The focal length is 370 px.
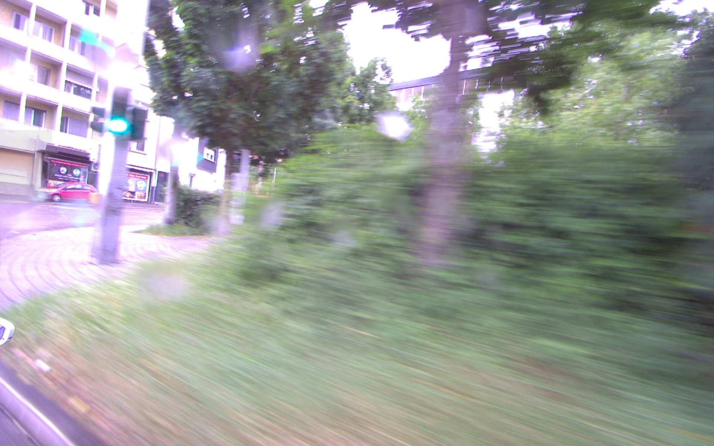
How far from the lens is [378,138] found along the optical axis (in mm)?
4110

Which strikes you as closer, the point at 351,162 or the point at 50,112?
the point at 351,162

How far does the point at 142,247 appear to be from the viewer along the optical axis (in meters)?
8.86

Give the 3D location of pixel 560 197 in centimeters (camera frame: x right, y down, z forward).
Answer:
(162, -28, 295)

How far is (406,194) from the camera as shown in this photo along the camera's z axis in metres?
3.05

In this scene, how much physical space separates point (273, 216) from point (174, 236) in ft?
30.2

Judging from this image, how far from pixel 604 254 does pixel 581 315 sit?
518mm

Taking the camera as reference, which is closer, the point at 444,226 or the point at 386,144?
the point at 444,226

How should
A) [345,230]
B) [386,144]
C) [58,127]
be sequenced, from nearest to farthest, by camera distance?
1. [345,230]
2. [386,144]
3. [58,127]

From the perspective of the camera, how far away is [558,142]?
305 cm

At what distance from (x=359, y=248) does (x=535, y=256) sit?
1447mm

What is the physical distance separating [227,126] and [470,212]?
8434 mm

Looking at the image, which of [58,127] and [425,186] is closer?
[425,186]

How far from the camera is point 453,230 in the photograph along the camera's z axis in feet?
9.61

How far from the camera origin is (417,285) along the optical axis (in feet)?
9.38

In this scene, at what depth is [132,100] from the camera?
6.67m

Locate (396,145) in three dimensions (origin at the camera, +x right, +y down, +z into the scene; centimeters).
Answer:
(39, -87, 377)

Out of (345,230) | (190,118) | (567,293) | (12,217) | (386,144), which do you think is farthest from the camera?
(12,217)

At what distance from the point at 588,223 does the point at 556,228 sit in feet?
0.74

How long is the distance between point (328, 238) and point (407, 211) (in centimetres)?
77

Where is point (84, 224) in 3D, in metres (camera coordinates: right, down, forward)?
(-10.73, -0.32, 14.36)

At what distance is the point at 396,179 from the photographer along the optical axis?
9.86ft

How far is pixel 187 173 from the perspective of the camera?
3836 centimetres
